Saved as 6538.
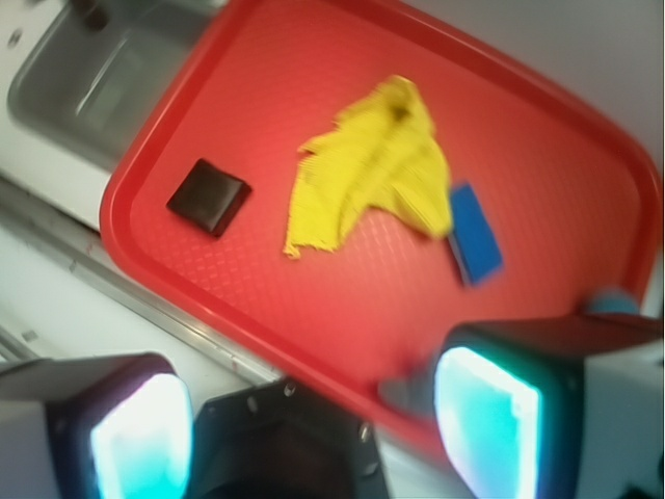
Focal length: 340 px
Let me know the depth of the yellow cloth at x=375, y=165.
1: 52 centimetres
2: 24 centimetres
2
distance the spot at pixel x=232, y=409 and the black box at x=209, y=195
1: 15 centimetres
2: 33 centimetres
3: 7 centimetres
1
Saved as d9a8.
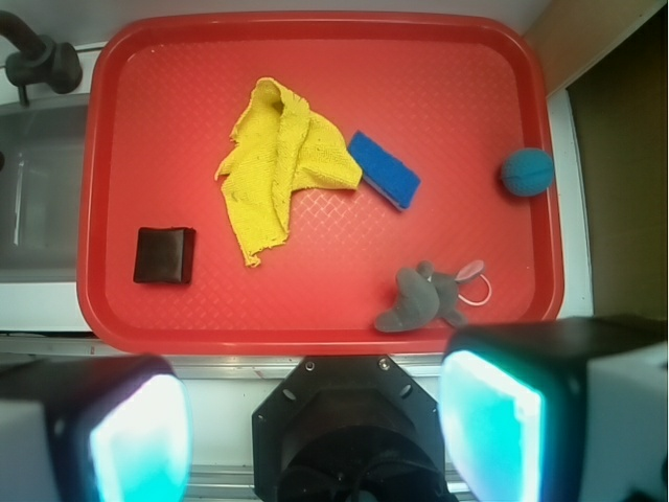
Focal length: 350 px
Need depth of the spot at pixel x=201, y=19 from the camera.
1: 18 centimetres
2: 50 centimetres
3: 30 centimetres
3
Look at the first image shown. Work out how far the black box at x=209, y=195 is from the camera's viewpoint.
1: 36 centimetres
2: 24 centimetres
2
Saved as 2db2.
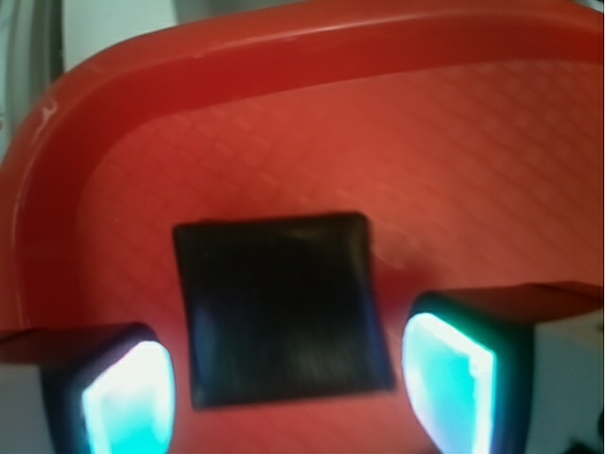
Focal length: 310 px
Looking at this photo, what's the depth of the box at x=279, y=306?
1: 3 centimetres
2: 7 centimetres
2
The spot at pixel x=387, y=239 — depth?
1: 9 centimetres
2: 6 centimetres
1
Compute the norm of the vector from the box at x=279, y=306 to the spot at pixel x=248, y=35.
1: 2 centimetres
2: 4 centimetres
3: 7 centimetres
3
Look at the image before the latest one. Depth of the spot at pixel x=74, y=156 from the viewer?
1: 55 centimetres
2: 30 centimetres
2
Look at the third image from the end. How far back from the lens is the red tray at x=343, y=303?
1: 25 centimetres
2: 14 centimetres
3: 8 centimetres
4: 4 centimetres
1
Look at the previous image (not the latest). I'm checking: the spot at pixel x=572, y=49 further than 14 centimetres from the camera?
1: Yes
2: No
1
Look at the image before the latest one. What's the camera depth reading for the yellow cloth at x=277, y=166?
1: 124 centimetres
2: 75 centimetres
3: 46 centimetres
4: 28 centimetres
4
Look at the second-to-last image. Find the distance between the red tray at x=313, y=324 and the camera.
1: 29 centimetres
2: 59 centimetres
1
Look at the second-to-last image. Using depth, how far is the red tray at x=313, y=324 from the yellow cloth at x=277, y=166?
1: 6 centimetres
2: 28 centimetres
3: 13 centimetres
3
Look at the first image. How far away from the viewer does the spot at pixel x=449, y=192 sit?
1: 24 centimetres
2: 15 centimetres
1
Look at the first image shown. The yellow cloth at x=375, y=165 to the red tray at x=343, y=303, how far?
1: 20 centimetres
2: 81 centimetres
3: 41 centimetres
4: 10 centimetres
4
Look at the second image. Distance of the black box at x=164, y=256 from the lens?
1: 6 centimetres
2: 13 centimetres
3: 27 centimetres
3
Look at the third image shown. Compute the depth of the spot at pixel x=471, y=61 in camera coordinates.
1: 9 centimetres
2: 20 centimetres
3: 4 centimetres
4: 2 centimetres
1
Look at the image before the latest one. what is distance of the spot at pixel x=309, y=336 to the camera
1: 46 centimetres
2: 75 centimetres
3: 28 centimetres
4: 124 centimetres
3
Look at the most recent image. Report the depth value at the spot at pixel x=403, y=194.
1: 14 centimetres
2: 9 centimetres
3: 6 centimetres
2
